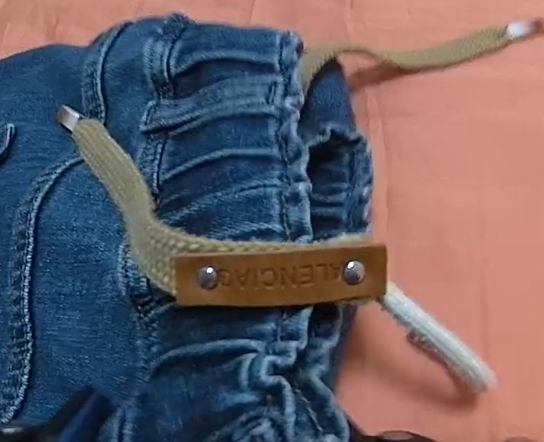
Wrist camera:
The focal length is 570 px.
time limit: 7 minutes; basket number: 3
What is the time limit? The time limit is 7 minutes.
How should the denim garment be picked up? Grip the thick fabric, not the cord.
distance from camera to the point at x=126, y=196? 18.4 cm, roughly.
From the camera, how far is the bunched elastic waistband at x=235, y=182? Approximately 17.4 cm.
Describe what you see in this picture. A blue denim garment with a gathered waist, a tan drawstring and a brown tag lies on a salmon-colored cloth.
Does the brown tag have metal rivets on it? Yes, the brown tag has shiny metal rivets.
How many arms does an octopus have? An octopus has eight arms.
